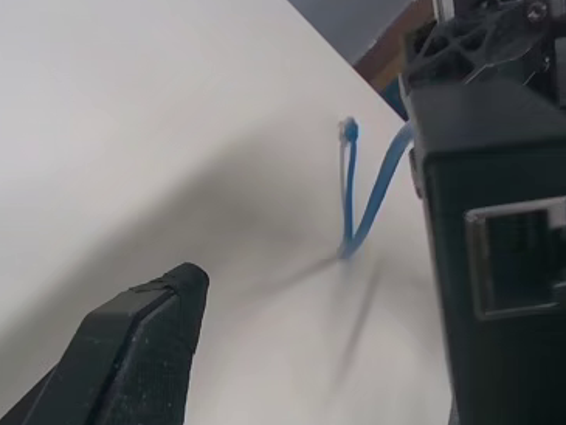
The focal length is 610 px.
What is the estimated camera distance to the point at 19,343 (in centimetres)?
20.4

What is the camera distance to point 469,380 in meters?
0.07

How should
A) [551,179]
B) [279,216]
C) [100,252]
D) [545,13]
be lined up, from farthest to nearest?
[279,216], [100,252], [545,13], [551,179]

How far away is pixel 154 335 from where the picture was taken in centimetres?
7.9

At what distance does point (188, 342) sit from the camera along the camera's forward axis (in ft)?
0.32

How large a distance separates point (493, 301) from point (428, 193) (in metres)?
0.01

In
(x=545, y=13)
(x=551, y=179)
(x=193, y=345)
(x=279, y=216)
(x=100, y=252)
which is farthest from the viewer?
(x=279, y=216)

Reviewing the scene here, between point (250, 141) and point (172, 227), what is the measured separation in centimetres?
11.9

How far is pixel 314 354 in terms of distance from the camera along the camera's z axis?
0.982ft

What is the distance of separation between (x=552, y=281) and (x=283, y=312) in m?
0.24

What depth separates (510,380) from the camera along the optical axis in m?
0.07

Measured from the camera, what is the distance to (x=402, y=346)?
35.7cm

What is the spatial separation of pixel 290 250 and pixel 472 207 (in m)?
0.28

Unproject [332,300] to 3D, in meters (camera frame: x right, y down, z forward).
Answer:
(0.028, 0.049, 0.340)

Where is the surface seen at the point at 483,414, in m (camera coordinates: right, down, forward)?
(0.026, 0.026, 0.076)

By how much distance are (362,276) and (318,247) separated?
0.04 meters

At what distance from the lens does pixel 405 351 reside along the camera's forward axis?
1.173 feet

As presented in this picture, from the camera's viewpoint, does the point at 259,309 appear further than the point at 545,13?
Yes

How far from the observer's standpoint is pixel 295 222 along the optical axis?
368mm

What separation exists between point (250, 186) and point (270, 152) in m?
0.05

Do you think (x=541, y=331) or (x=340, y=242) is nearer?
(x=541, y=331)

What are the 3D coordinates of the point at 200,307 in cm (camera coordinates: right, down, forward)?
(-1.4, 1.6, 10.5)
